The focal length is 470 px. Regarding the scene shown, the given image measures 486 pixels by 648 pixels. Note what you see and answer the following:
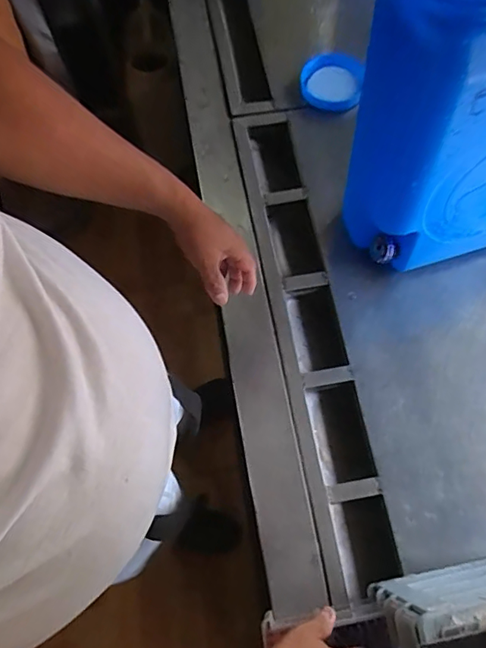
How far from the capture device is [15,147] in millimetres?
430

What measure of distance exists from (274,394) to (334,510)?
0.197 metres

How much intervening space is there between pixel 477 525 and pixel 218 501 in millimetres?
807

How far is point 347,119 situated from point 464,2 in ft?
1.735

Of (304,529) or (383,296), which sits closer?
(304,529)

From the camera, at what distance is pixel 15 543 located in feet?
0.893

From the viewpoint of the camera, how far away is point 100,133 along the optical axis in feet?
1.577

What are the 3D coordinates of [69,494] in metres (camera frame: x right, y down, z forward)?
(-0.105, 0.110, 0.293)

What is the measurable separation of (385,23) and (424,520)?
24.34 inches

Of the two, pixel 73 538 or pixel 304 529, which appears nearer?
pixel 73 538

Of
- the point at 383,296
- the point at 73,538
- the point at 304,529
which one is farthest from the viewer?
the point at 383,296

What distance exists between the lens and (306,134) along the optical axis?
3.236ft

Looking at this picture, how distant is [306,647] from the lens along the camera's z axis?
1.320 ft

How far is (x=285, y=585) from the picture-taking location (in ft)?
1.962

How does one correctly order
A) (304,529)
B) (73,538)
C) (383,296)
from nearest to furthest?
(73,538) < (304,529) < (383,296)

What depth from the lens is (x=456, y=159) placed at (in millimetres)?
579

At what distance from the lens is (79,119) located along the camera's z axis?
46.5cm

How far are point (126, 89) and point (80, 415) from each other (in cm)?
145.1

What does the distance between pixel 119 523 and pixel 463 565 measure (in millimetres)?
496

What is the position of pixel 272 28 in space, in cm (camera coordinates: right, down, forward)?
(9.3, -75.5, 134.8)

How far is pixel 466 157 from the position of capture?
1.912 ft

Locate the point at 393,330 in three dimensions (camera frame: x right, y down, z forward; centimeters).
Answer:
(25.6, 2.0, 76.6)
